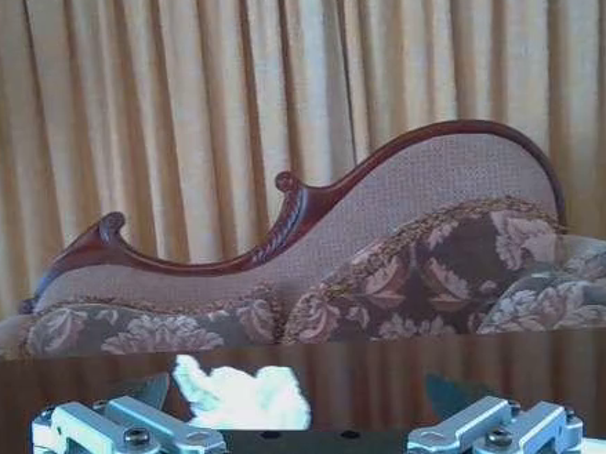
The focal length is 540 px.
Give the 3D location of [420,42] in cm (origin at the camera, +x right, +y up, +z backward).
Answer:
(44.8, 70.9, -213.7)

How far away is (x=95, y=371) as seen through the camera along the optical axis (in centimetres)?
43.8

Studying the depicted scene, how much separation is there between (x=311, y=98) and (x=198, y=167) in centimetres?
51.7

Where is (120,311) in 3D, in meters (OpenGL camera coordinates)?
(-0.503, -0.233, -1.453)

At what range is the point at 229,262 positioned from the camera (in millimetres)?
1677

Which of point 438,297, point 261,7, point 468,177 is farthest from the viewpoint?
point 261,7

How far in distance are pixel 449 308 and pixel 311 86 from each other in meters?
1.099

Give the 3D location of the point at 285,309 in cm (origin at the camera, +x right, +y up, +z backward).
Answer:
(-5.1, -23.4, -150.9)

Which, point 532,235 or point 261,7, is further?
point 261,7

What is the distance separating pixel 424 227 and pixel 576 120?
1.130 m

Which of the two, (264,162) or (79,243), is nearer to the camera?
(79,243)

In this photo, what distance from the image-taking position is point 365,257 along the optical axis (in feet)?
4.651

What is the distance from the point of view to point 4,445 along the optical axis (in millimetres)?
315

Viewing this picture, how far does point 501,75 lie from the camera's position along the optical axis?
2145 mm

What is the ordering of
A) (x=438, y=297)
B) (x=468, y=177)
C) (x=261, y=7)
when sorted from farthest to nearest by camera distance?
(x=261, y=7) > (x=468, y=177) > (x=438, y=297)

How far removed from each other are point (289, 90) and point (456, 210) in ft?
3.192

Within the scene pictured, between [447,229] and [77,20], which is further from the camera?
[77,20]

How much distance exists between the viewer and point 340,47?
210.8 cm

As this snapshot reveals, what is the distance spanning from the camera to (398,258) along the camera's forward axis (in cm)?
137.9

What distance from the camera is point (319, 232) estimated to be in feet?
5.353

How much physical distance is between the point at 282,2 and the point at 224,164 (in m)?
0.650

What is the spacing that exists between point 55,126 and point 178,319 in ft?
3.852

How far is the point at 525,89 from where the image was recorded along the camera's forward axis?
83.75 inches
